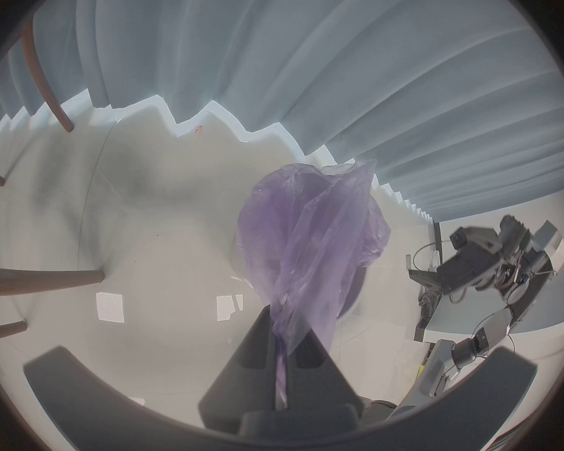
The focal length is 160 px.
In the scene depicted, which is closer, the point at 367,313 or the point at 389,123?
the point at 389,123

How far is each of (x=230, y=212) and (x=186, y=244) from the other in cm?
13.2

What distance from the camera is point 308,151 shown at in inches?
19.92

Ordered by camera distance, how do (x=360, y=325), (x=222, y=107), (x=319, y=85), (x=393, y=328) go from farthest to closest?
(x=393, y=328) → (x=360, y=325) → (x=222, y=107) → (x=319, y=85)

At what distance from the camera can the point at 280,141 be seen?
513 millimetres

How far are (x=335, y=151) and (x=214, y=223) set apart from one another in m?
0.502

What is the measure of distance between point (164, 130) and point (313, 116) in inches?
16.38

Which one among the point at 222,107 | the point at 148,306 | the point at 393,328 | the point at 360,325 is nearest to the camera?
the point at 148,306

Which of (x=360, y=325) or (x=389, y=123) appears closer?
(x=389, y=123)

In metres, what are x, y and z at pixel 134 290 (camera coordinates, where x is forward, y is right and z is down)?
(0.251, -0.315, 0.142)

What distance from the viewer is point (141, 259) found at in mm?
271

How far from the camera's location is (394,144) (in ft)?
1.668

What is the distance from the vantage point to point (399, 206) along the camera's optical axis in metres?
0.985

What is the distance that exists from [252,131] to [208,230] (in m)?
0.311

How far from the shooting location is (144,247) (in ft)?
0.914

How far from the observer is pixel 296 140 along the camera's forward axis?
501mm

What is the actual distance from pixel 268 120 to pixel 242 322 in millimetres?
569

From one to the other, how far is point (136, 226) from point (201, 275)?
0.186m

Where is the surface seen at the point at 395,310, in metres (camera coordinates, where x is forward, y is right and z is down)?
(0.788, 0.693, 0.515)

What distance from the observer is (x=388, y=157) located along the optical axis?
55.4cm

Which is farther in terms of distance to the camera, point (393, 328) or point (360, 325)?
point (393, 328)

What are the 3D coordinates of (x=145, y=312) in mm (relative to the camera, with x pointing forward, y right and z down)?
(253, -296, 191)

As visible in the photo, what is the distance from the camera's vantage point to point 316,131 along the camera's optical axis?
0.438 metres
